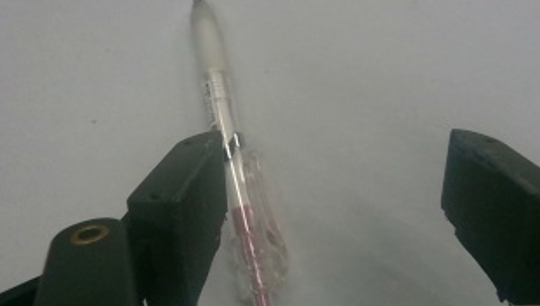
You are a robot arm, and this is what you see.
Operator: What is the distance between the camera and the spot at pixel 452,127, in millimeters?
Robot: 144 millimeters
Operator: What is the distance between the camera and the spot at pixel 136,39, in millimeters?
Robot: 178 millimeters
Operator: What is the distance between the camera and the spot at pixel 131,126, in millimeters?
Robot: 154 millimeters
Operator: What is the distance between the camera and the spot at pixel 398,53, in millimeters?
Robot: 165 millimeters
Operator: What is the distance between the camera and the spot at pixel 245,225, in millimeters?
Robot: 122 millimeters
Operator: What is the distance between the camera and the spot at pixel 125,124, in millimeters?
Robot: 155 millimeters
